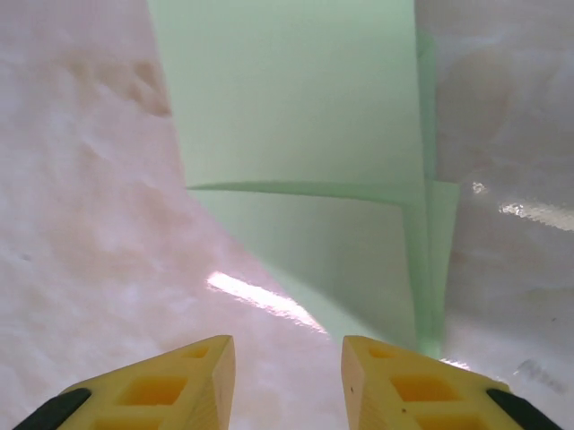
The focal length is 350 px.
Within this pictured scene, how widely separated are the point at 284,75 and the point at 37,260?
152mm

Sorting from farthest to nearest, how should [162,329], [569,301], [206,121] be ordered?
1. [162,329]
2. [206,121]
3. [569,301]

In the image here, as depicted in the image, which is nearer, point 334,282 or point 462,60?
point 462,60

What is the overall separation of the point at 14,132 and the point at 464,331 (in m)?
0.216

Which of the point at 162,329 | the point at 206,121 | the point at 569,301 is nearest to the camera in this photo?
the point at 569,301

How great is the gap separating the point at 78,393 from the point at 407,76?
11.7 cm

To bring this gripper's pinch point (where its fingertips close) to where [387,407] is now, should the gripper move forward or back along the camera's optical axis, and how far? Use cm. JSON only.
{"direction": "back", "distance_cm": 3.5}

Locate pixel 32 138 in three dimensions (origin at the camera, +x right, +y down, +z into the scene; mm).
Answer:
(-123, -39, 168)

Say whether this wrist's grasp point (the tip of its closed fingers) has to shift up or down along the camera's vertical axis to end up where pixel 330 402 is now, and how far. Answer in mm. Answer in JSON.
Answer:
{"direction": "down", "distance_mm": 35}

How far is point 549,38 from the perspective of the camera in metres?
0.097

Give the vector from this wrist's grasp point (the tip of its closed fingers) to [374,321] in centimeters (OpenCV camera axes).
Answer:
(3.0, 0.1, 3.1)

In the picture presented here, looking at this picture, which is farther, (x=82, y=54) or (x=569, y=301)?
(x=82, y=54)

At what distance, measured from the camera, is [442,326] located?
0.385ft

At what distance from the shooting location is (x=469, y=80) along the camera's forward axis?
10.5 centimetres

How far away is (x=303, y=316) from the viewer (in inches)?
5.24

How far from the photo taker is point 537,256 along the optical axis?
10.6 centimetres

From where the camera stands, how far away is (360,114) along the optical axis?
0.379ft

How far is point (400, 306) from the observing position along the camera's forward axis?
12.1 cm

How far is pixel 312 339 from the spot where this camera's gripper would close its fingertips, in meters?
0.042

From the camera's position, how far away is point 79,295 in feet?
0.552

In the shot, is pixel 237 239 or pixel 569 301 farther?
pixel 237 239

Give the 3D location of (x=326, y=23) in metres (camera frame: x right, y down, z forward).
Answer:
(0.013, -0.064, 0.115)

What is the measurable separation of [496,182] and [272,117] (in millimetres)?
76

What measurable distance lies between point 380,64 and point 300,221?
0.191 feet

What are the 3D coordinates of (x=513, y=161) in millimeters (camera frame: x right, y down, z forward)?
(68, -17, 104)

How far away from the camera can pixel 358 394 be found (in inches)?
2.94

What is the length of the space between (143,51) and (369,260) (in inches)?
4.74
